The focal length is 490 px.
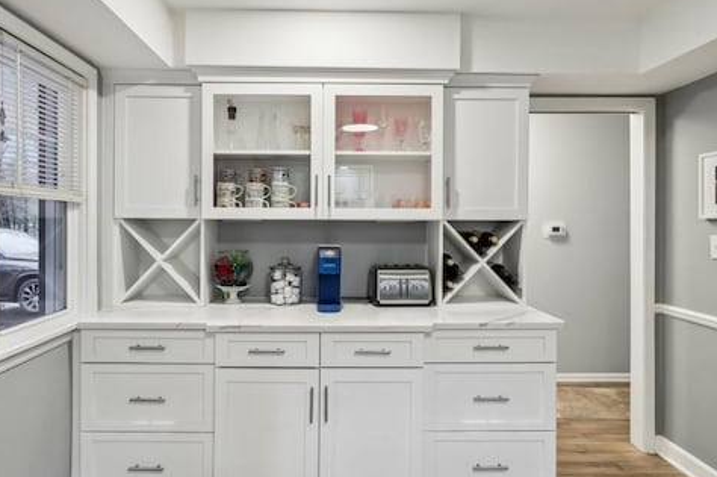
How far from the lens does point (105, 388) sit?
216 cm

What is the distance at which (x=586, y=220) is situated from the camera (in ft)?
14.1

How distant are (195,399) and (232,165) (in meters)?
1.26

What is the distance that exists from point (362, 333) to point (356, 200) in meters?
0.76

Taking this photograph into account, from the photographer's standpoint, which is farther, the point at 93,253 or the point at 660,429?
the point at 660,429

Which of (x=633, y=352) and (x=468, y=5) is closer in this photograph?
(x=468, y=5)

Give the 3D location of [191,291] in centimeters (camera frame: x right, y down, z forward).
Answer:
(-90, 28, 256)

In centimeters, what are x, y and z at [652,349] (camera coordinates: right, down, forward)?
(178, 67, 307)

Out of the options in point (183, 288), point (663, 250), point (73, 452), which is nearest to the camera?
point (73, 452)

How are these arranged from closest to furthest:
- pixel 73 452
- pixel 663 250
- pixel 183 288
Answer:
pixel 73 452 < pixel 183 288 < pixel 663 250

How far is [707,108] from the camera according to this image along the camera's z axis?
270 cm

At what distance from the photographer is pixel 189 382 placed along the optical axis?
7.14 feet

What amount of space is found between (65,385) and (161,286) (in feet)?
2.40

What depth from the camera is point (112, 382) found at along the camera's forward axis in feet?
7.08

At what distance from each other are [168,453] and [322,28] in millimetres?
2148

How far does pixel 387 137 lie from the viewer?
2.66m

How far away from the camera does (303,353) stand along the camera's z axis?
218 centimetres

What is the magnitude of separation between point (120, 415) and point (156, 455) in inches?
9.6

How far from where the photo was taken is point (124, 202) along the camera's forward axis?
97.0 inches

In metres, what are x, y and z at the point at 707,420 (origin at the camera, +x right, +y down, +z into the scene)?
(1.84, 0.96, 2.70)

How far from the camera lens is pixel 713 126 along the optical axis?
2.66m

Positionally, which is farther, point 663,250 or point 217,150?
point 663,250

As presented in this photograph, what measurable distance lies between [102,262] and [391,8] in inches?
76.8
